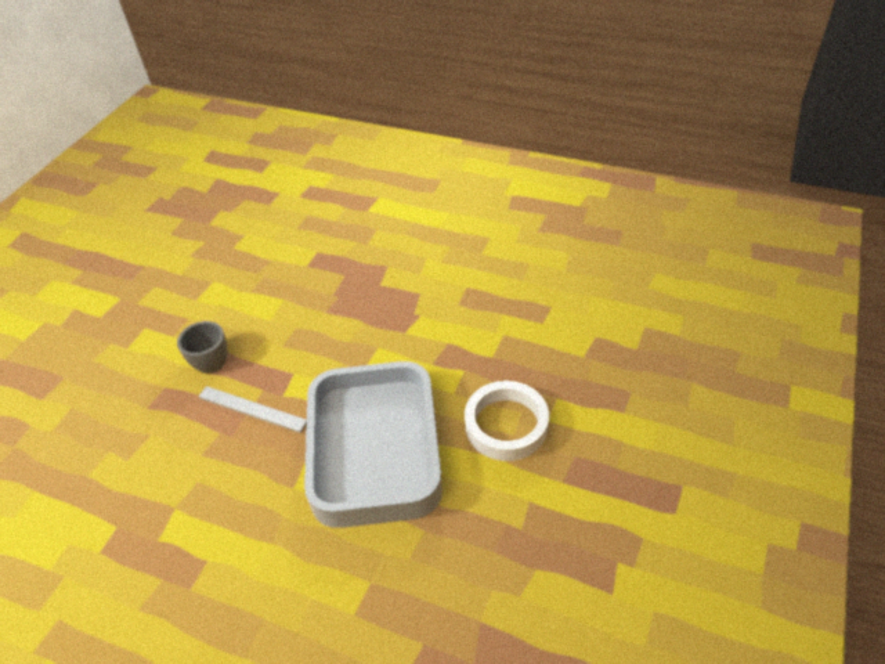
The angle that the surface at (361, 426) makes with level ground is 0 deg.
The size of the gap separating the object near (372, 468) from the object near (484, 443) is 0.036 metres.
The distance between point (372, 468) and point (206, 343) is 0.302 metres.
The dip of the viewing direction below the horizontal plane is 48 deg.
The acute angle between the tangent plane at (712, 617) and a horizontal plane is 0 deg.
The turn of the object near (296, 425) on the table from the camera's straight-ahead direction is 63 deg.
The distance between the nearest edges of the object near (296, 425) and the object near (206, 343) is 0.021 metres.
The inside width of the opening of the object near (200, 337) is 0.050 metres.
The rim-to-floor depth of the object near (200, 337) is 0.040 metres.
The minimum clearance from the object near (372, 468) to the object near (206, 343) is 0.135 metres.
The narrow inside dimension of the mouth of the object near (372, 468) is 0.129 metres.
